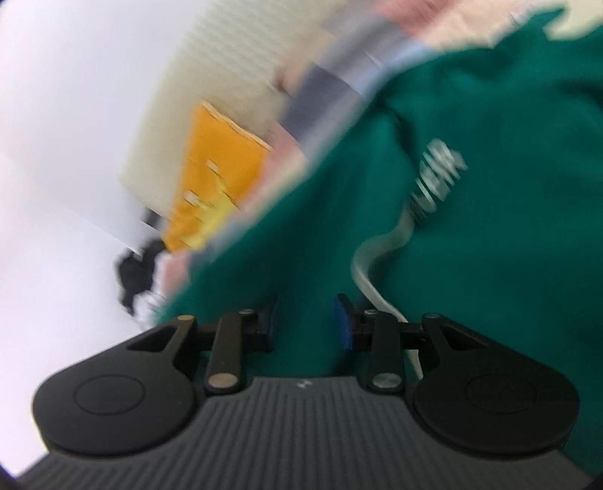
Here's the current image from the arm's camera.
How far from the spot at pixel 220,29 is the spot at pixel 75,261? (Unit: centimeters) A rough figure will do. Reply in plain English.

The distance of the spot at pixel 75,261 from the spot at pixel 220,29 is about 138 cm.

How far does the spot at pixel 220,29 lie from the point of view of this shot? (Unit: centimeters) A rough figure will do. Reply in plain English.

Along the camera's viewing axis, the spot at pixel 220,29 is 73 cm out.

Distance from camera: which is greater, the spot at pixel 337,9 or the spot at pixel 153,291? Reply in plain English.

Seen from the camera, of the spot at pixel 337,9 and the spot at pixel 153,291 the further one is the spot at pixel 153,291.

What's the depth to the spot at pixel 143,195? (Unit: centimeters) A rough figure will do. Reply in plain English.

Judging by eye, the spot at pixel 143,195 is 116 cm from the camera.

For this photo, is the spot at pixel 75,261 or the spot at pixel 197,121 closer to the camera? Reply in plain English.

Comparing how far the spot at pixel 75,261 and the spot at pixel 197,121 are from the camera, the nearer is the spot at pixel 197,121.

Tell me how far it is between the spot at pixel 153,291 and the spot at pixel 233,163. (Unit: centimeters) A rough figure will do. Reply in plain English.

Measured point to point, the spot at pixel 153,291 and the spot at pixel 233,163 are 81 cm apart.

